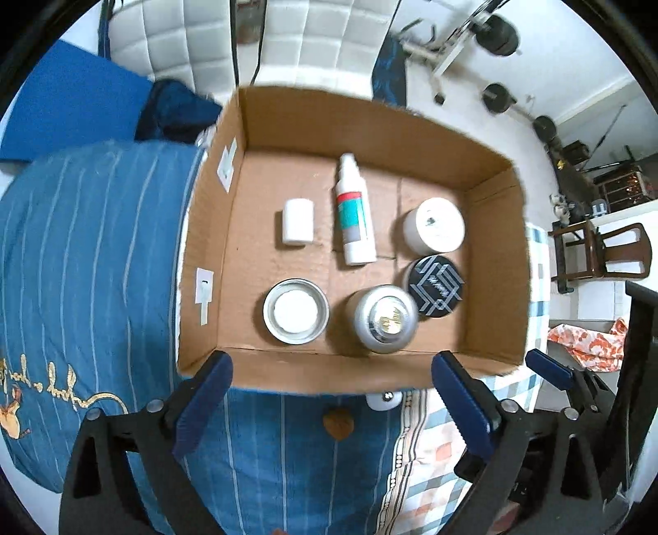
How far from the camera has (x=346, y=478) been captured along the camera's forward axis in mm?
266

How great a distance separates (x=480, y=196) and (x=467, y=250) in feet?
0.261

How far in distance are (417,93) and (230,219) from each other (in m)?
1.586

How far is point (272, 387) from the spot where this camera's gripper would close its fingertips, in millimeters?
60

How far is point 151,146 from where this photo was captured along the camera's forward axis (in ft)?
0.801

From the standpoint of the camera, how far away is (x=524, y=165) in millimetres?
1391

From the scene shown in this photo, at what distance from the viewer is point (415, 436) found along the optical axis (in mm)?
291

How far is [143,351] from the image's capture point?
0.748ft

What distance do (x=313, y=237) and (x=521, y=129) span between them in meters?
2.470

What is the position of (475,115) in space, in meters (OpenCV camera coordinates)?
(1.041, -1.174, 1.308)

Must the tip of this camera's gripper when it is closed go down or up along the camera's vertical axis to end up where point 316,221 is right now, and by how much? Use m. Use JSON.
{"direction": "up", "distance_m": 0.100}

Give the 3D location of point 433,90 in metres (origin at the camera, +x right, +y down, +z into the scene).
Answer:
(0.688, -1.256, 1.235)

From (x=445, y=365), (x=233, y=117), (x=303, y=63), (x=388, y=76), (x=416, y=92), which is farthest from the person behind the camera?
(x=416, y=92)

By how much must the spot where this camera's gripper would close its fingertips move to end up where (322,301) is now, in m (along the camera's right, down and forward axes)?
(-0.008, -0.012, 0.122)

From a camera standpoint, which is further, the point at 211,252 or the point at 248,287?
the point at 248,287

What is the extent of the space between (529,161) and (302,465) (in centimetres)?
238.1

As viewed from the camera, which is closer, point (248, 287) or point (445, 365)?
point (445, 365)

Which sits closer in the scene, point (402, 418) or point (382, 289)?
point (382, 289)

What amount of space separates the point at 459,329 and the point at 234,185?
33.8 centimetres

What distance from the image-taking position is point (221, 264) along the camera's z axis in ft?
0.826

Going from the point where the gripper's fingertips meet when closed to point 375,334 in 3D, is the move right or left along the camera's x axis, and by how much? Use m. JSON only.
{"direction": "right", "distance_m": 0.044}

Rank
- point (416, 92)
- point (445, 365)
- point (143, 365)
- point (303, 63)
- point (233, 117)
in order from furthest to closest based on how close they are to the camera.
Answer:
point (416, 92)
point (303, 63)
point (143, 365)
point (233, 117)
point (445, 365)

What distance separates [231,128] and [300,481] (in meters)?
0.420

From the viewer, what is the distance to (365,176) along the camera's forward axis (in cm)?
29.9

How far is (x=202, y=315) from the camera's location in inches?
8.12

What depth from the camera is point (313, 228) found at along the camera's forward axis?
0.258 meters

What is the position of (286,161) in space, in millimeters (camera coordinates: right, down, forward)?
(-52, -142, 279)
